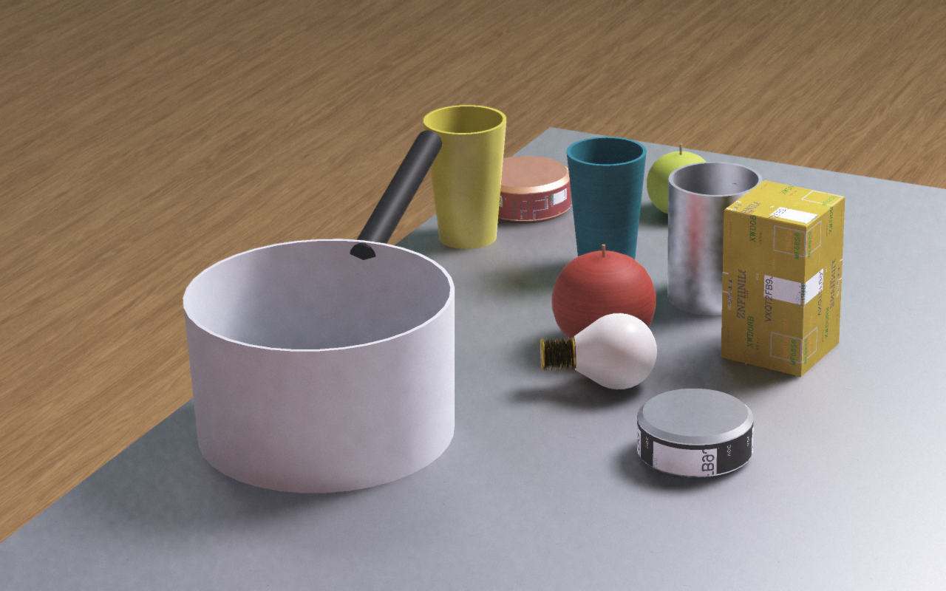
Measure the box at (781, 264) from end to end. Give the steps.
Real span ≈ 14.6 cm
Endpoints: (777, 371), (785, 185)
Span in the image = √((785 - 777)² + (371 - 185)²) = 186 px
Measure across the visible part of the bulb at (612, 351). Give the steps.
Real span ≈ 8.9 cm
Endpoints: (540, 351), (656, 351)
Span in the image = 656 - 540 = 116 px
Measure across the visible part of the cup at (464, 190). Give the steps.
Real span ≈ 12.7 cm
Endpoints: (464, 105), (464, 248)
Span in the image = 248 - 105 = 143 px
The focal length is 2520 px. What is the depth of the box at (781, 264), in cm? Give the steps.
Distance = focal length · real span / span in the image = 2520 · 14.6 / 186 = 197.8 cm
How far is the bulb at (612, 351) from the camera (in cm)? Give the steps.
Distance = focal length · real span / span in the image = 2520 · 8.9 / 116 = 193.3 cm
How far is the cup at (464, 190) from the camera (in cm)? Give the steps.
Distance = focal length · real span / span in the image = 2520 · 12.7 / 143 = 223.8 cm
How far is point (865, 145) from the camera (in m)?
4.29
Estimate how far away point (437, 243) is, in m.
2.23
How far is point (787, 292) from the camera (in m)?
1.95
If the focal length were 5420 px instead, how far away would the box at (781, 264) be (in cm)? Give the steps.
Distance = focal length · real span / span in the image = 5420 · 14.6 / 186 = 425.4 cm
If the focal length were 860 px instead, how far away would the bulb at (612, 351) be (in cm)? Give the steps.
Distance = focal length · real span / span in the image = 860 · 8.9 / 116 = 66.0 cm
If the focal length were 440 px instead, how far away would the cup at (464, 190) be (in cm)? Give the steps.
Distance = focal length · real span / span in the image = 440 · 12.7 / 143 = 39.1 cm
